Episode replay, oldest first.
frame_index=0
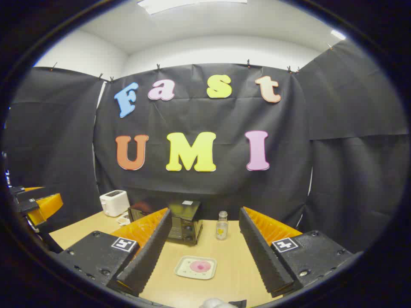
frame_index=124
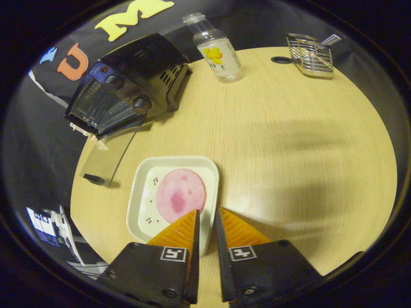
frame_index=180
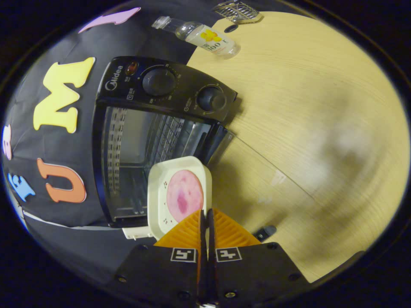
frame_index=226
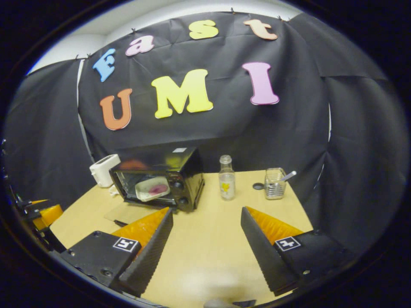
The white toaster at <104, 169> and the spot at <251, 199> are 807 millimetres apart.
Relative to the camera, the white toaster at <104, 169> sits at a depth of 649 millimetres.
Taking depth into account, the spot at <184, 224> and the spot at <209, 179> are 313 millimetres apart.
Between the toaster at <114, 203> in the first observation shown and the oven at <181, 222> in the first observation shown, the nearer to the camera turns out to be the oven.
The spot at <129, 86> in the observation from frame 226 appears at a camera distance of 691 millimetres.
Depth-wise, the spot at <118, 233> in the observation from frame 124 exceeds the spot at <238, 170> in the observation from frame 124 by 26 millimetres.
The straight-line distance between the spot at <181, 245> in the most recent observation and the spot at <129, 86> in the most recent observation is 989 millimetres.
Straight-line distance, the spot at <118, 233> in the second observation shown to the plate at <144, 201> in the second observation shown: 121 millimetres.
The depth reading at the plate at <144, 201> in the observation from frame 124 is 184 millimetres.
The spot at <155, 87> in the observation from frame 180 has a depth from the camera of 110 millimetres.
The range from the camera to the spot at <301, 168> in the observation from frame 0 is 851 millimetres.
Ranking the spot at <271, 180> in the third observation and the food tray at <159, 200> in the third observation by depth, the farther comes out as the food tray at <159, 200> in the third observation.
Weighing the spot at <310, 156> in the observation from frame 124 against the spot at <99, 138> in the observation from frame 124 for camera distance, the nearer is the spot at <310, 156> in the observation from frame 124.
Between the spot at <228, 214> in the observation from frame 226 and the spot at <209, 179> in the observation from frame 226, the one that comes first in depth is the spot at <228, 214> in the observation from frame 226.
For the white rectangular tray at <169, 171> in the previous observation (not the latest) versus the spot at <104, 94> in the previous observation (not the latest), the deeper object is the white rectangular tray at <169, 171> in the previous observation (not the latest).
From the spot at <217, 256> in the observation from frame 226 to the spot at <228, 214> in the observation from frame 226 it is 178 millimetres.
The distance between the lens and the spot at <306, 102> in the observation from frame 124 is 153 millimetres.
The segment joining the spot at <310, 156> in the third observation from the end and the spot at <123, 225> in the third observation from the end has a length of 319 millimetres.
